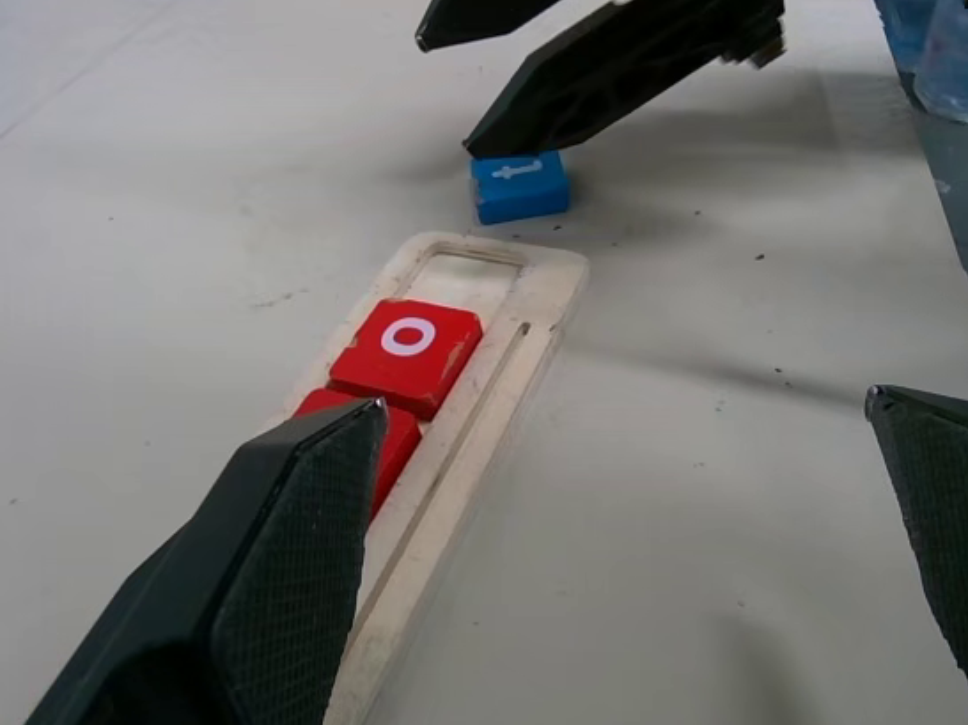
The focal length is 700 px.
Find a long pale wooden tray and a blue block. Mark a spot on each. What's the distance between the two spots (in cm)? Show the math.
Long pale wooden tray: at (415, 527), depth ~ 15.3 cm
Blue block: at (518, 187), depth ~ 22.8 cm
Gap across the image ~ 9.7 cm
Depth gap = 22.8 - 15.3 = 7.5 cm
Distance = sqrt(gap across the image**2 + depth gap**2) = sqrt(9.7**2 + 7.5**2) = 12.3 cm
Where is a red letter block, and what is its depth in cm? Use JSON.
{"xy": [408, 355], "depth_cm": 18.2}
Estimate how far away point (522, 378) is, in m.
0.183
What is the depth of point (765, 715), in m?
0.124
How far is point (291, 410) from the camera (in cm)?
18.3
